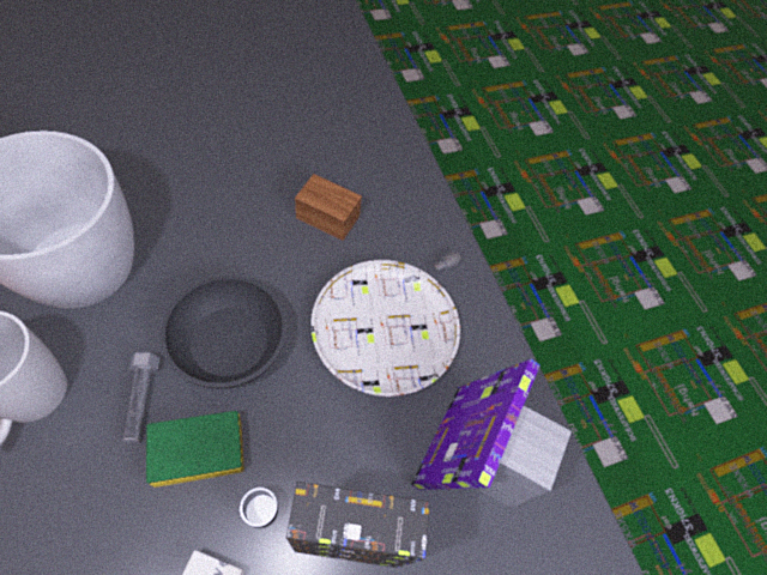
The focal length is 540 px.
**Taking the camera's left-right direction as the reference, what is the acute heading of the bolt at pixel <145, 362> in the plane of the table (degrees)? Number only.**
88

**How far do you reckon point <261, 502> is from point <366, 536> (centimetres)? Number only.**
18.7

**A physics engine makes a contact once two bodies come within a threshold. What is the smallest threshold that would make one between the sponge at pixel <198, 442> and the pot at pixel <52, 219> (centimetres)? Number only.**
15.8

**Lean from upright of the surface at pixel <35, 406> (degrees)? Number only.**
6

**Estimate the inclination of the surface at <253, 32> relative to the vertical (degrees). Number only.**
90

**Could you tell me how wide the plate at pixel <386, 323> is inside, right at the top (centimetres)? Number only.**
16.5

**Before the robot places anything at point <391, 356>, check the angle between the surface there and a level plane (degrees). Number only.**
0

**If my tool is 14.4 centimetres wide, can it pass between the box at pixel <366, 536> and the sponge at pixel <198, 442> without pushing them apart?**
no

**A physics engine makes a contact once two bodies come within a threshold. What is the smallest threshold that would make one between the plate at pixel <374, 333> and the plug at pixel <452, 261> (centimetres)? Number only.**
1.8

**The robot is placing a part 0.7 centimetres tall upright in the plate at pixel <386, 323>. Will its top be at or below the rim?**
yes

